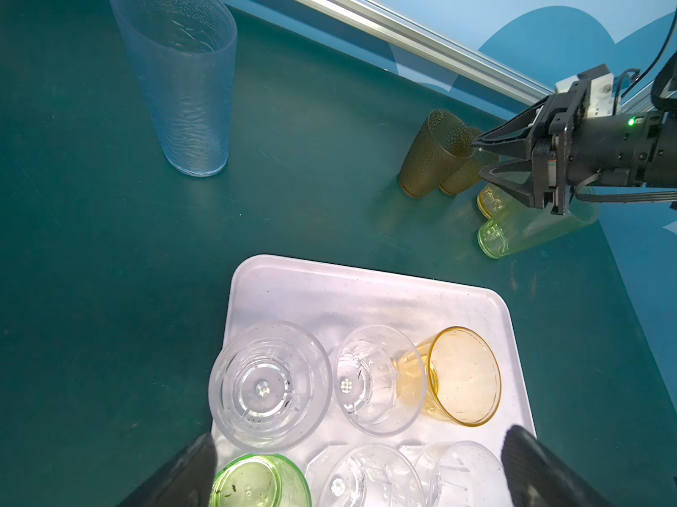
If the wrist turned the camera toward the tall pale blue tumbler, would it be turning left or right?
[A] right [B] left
[B] left

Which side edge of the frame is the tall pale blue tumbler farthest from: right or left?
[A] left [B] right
[B] right

